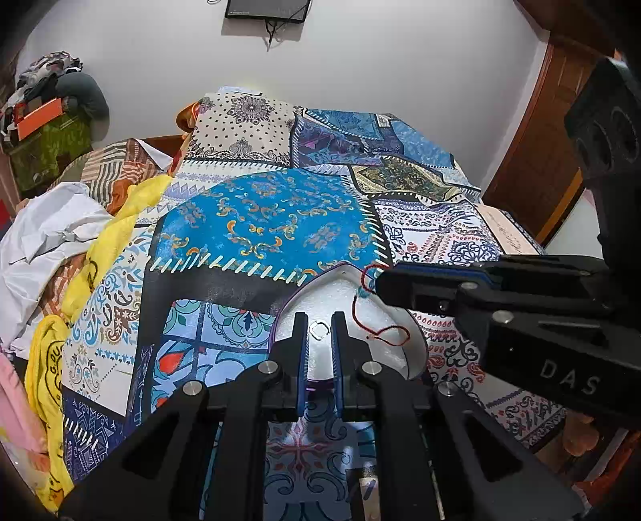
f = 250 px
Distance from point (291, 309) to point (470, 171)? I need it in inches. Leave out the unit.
90
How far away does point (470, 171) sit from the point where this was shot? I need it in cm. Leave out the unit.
181
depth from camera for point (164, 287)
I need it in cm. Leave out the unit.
16
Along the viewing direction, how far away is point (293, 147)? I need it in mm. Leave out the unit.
502
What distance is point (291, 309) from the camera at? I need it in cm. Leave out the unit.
15
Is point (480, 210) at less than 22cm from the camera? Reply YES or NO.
NO
